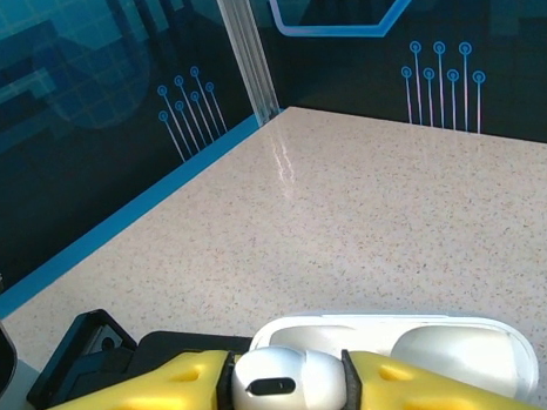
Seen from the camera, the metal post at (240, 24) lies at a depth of 85 centimeters.
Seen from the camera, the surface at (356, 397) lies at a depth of 8 centimeters.
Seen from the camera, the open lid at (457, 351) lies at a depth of 9 centimeters.
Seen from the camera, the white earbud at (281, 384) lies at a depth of 8 centimeters.
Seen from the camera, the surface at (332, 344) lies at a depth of 10 centimeters.
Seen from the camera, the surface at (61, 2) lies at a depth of 65 centimeters.
